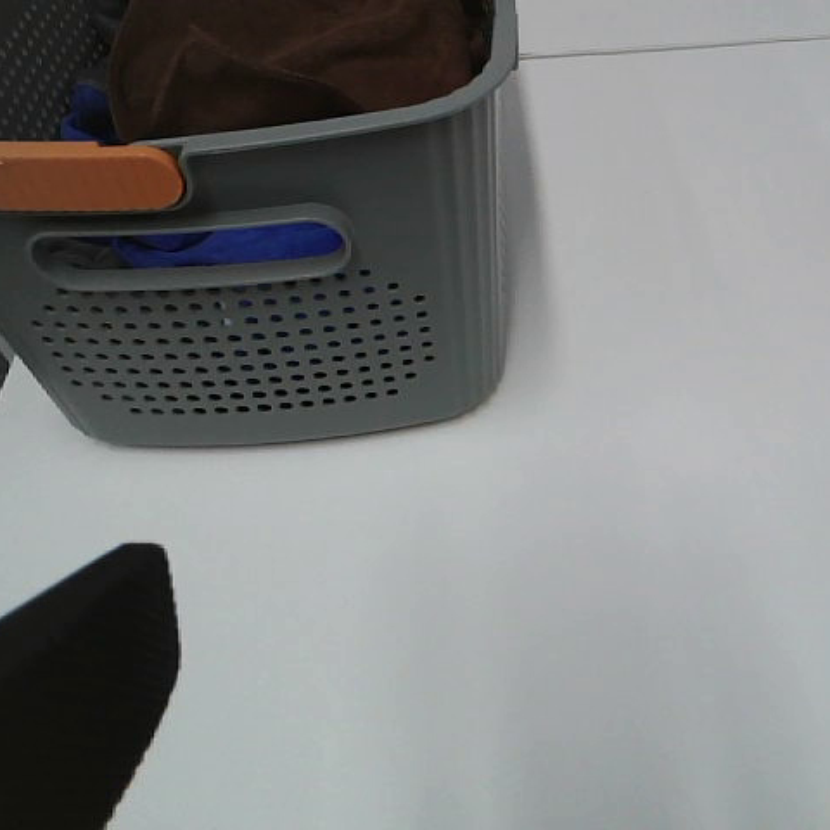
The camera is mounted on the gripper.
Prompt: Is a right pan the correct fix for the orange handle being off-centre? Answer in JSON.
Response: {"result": "no"}

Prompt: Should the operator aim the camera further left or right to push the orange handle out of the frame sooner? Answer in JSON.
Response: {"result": "right"}

